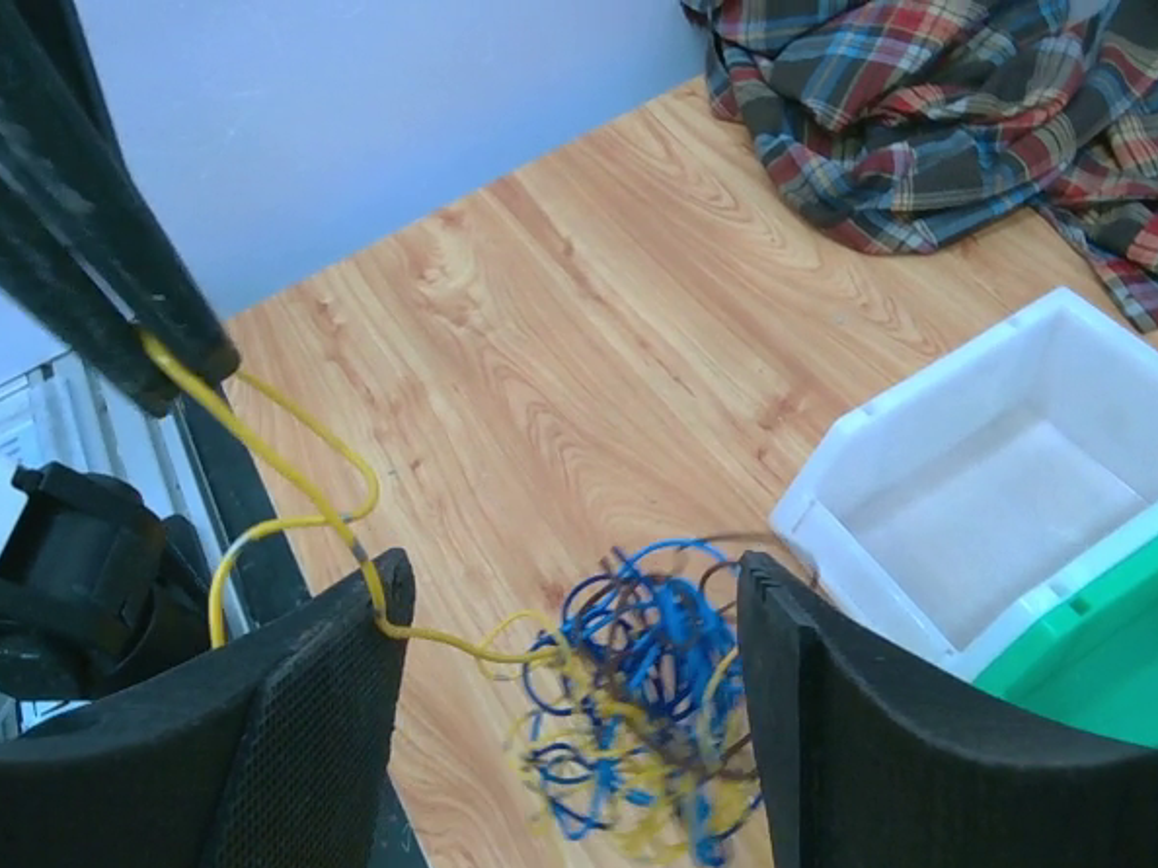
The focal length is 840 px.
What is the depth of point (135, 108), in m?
0.540
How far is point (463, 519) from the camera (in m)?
0.488
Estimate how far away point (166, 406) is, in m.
0.096
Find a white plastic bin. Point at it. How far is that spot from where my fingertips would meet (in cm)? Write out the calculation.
Where the fingertips would meet: at (576, 574), depth ≈ 14.9 cm
White plastic bin: at (981, 488), depth ≈ 44.3 cm
Forward = object depth − fingertip depth = 44.3 − 14.9 = 29.4 cm
Right of the fingertips ≈ 20.3 cm
Down from the fingertips ≈ -0.6 cm
Straight-line distance = √(forward² + right² + down²) = √(29.4² + 20.3² + (-0.6)²) = 35.7 cm
